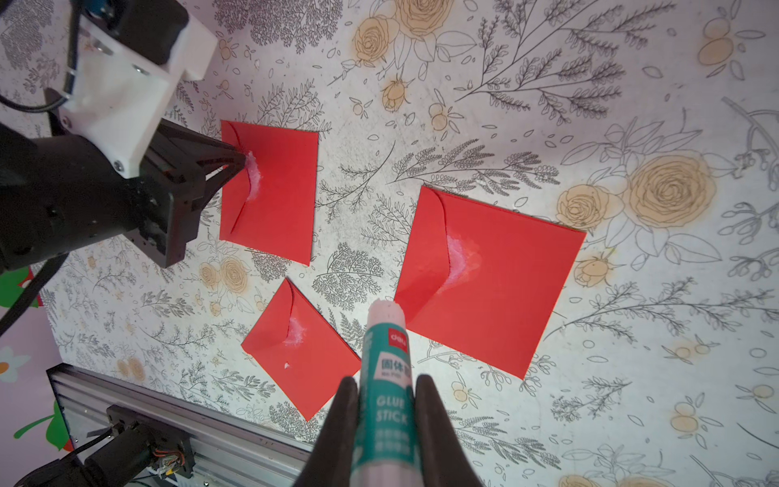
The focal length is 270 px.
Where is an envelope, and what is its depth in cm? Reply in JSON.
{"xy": [488, 262], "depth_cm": 19.6}
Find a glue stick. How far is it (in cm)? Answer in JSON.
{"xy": [385, 459], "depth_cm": 6.1}
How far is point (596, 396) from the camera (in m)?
0.188
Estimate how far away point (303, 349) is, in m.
0.280
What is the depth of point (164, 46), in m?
0.137
